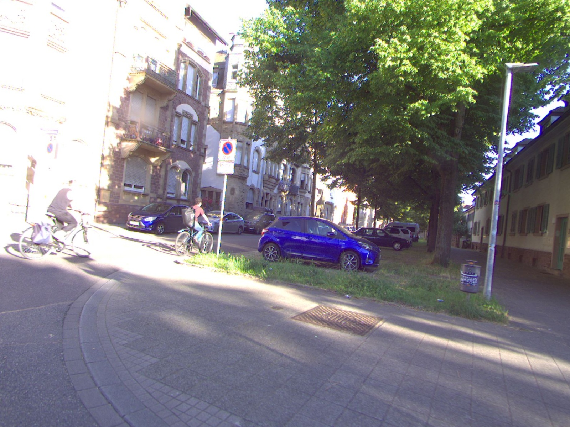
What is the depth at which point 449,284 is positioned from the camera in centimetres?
907

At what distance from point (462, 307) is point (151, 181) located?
19.6m

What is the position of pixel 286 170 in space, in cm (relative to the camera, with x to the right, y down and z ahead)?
(24, -501, 4257)

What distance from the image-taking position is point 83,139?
58.0 feet

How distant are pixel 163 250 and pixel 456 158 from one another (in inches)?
378

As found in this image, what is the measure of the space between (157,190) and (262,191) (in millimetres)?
15310

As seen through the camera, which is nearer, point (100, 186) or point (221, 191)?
point (100, 186)

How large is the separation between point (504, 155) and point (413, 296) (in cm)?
323

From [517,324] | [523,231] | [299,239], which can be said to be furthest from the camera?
[523,231]

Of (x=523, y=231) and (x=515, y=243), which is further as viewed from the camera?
(x=515, y=243)

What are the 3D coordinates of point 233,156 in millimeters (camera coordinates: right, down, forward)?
(-1426, -1539, 9951)

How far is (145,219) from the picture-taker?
1729 cm

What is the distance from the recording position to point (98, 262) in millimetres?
8145

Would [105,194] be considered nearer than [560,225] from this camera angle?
No

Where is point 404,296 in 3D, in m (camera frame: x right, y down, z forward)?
(2.28, 1.53, 6.57)

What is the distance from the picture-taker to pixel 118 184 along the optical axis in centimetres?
1956

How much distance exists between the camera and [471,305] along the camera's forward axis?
19.8 feet

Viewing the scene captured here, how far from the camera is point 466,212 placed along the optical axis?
234ft

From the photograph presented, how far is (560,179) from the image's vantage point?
15212 millimetres

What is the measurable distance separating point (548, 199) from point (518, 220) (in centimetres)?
533

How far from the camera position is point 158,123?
21.9 metres

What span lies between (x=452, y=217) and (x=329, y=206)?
4970 cm

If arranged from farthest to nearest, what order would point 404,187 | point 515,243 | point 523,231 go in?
point 404,187
point 515,243
point 523,231
